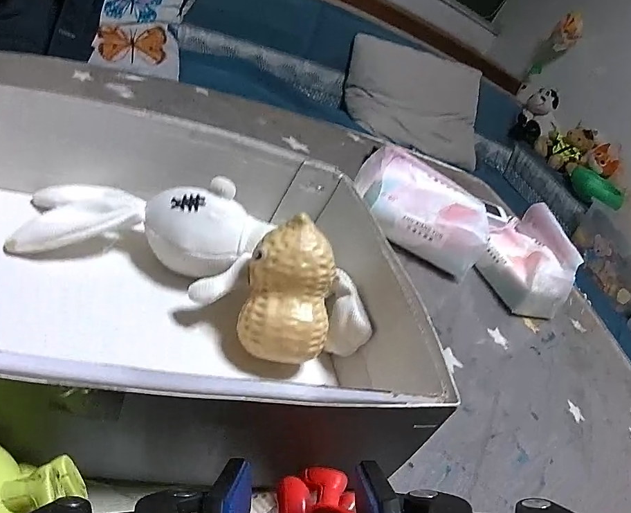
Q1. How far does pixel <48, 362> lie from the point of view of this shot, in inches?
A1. Pixel <48, 362> sits about 5.2 inches away.

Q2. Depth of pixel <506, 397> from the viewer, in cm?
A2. It's 35.9 centimetres away.

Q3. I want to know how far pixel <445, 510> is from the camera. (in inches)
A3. Estimated at 3.6 inches.

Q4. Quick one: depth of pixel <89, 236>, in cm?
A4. Somewhere near 25.8 centimetres.

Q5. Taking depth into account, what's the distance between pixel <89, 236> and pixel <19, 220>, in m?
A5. About 0.054 metres, straight-line.

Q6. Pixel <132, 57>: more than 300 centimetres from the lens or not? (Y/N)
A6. N

